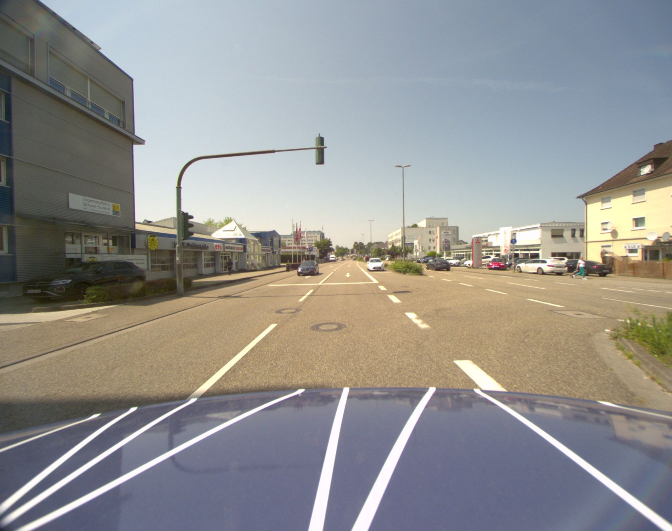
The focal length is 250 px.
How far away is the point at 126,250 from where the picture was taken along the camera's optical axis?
17584mm

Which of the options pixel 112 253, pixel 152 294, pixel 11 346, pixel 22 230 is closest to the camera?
pixel 11 346

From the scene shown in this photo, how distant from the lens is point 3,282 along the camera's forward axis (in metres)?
11.5

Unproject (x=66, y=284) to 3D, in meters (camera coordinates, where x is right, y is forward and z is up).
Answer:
(-10.29, 10.22, -0.70)

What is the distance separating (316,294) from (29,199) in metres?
14.0

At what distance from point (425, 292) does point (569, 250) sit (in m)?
42.9

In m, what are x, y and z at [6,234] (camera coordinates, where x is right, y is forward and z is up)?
(-14.44, 11.80, 1.39)

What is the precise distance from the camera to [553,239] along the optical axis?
38631mm

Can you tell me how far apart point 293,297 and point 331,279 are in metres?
8.28

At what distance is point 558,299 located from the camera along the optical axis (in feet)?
31.4

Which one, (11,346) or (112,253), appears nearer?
(11,346)

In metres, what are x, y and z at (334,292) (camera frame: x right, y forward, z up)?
(-0.03, 11.96, -1.27)

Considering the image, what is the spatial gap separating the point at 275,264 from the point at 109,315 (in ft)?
147

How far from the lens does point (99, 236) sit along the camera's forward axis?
16078 millimetres

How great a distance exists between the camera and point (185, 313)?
839 centimetres

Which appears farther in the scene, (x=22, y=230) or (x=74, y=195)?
(x=74, y=195)

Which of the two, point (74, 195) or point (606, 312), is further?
point (74, 195)

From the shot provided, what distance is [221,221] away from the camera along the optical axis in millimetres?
72239

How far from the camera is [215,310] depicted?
8.82 m

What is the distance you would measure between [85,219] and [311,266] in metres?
15.1

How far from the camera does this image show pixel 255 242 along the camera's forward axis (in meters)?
39.4

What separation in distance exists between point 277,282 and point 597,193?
1528 inches

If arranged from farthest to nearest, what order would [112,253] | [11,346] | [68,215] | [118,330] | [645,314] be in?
1. [112,253]
2. [68,215]
3. [645,314]
4. [118,330]
5. [11,346]
